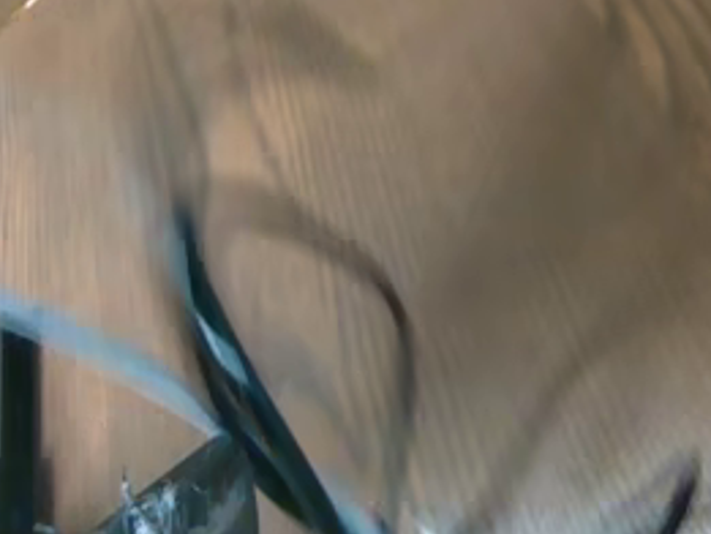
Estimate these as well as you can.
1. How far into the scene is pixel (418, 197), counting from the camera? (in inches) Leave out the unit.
16.3
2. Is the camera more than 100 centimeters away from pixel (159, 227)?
No.
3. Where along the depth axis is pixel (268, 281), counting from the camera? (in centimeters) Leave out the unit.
46.0
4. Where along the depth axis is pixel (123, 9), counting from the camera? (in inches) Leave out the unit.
27.3
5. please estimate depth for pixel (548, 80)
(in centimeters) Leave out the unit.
38.7
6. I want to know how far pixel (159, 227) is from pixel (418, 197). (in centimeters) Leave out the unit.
19.3
